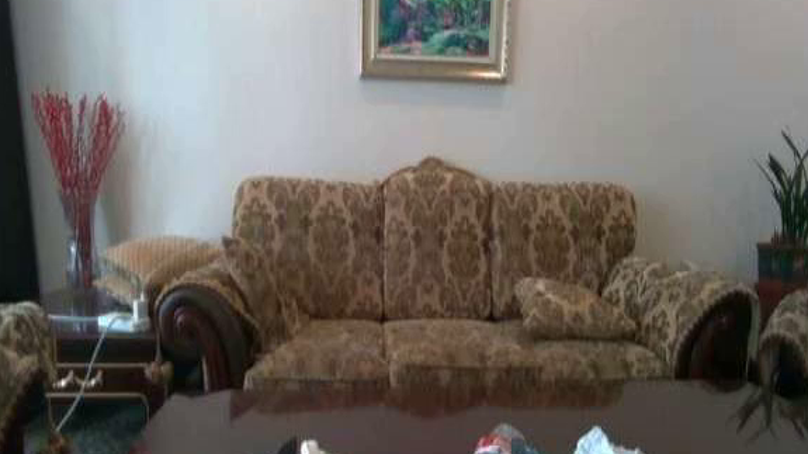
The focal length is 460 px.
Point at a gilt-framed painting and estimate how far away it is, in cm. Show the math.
Position in the image: (437, 11)
Opposite edges: (363, 17), (509, 19)
Span in pixels = √((509 - 363)² + (19 - 17)²) = 146 px
Actual span ≈ 78.4 cm
Distance = focal length × actual span / span in pixels = 460 × 78.4 / 146 = 247.0 cm
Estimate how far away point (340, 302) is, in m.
2.24
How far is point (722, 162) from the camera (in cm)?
260.1
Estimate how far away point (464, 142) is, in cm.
254.1
